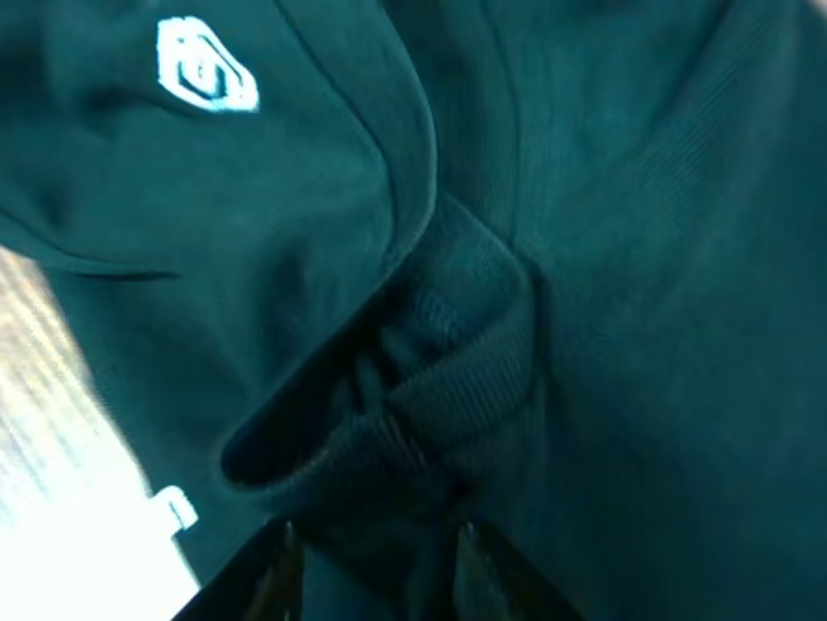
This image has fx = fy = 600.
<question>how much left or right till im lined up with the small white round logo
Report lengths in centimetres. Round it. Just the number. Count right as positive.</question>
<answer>-3</answer>
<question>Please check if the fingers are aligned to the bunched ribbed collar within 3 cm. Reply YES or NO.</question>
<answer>YES.</answer>
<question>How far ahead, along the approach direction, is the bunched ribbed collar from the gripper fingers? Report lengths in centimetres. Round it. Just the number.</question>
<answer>3</answer>
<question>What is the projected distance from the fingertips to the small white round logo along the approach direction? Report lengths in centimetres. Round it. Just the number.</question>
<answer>6</answer>
